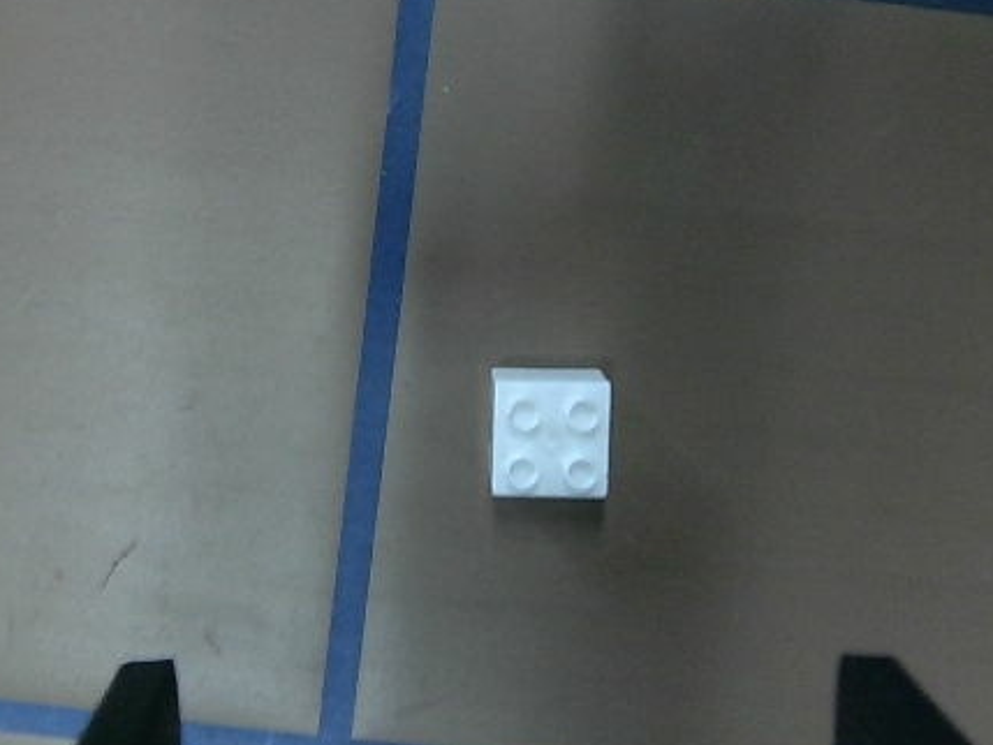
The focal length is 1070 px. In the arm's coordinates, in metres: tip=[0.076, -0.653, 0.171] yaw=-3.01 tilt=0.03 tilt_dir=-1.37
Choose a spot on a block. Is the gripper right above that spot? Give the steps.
Block: at (549, 412)
Where the gripper would land: (477, 434)
Offset right in the picture ≈ 0.019 m
Offset up in the picture ≈ 0.010 m
Picture right, in the arm's axes = (cos(yaw), sin(yaw)) = (cos(-3.01), sin(-3.01)) = (-0.991, -0.131)
Picture up, in the arm's axes = (-sin(yaw), cos(yaw)) = (0.131, -0.991)
Move = offset right × picture right + offset up × picture up = 0.019 × (-0.991, -0.131) + 0.010 × (0.131, -0.991) = (-0.018, -0.012) m
New position = tip + move = (0.076, -0.653) + (-0.018, -0.012) = (0.058, -0.665) m
Length of the move = √((-0.018)² + (-0.012)²) = 0.022 m
Lined up (within 0.02 m)? 0.022 ≥ 0.02, so no
